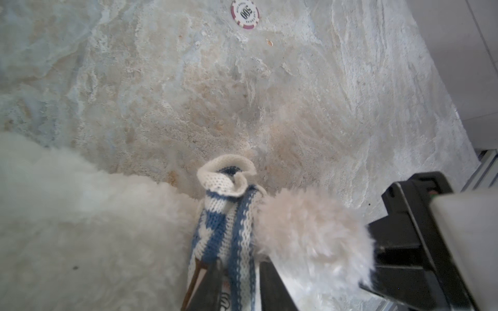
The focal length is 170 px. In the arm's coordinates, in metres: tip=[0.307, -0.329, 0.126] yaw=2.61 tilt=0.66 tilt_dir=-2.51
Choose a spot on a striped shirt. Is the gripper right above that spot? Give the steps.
Striped shirt: at (229, 215)
Spot straight below the gripper: (238, 266)
Error right in the image ≈ -0.005 m
Error up in the image ≈ 0.025 m
Image right, in the arm's axes = (cos(yaw), sin(yaw)) = (cos(2.61), sin(2.61)) = (-0.862, 0.507)
Image up, in the arm's axes = (-sin(yaw), cos(yaw)) = (-0.507, -0.862)
Move = error right · image right + error up · image up = -0.005 · (-0.862, 0.507) + 0.025 · (-0.507, -0.862) = (-0.008, -0.024) m
Target = tip + move = (0.307, -0.329) + (-0.008, -0.024) = (0.299, -0.353) m
Length of the move = √((-0.008)² + (-0.024)²) = 0.025 m
Lined up (within 0.02 m)? 0.025 ≥ 0.02, so no
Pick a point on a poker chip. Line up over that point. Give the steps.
Poker chip: at (244, 13)
Spot straight below the gripper: (238, 266)
Error right in the image ≈ 0.042 m
Error up in the image ≈ 0.264 m
Image right, in the arm's axes = (cos(yaw), sin(yaw)) = (cos(2.61), sin(2.61)) = (-0.862, 0.507)
Image up, in the arm's axes = (-sin(yaw), cos(yaw)) = (-0.507, -0.862)
Move = error right · image right + error up · image up = 0.042 · (-0.862, 0.507) + 0.264 · (-0.507, -0.862) = (-0.170, -0.206) m
Target = tip + move = (0.307, -0.329) + (-0.170, -0.206) = (0.137, -0.535) m
Length of the move = √((-0.170)² + (-0.206)²) = 0.267 m
Lined up to begin with (within 0.02 m)? 0.267 ≥ 0.02, so no
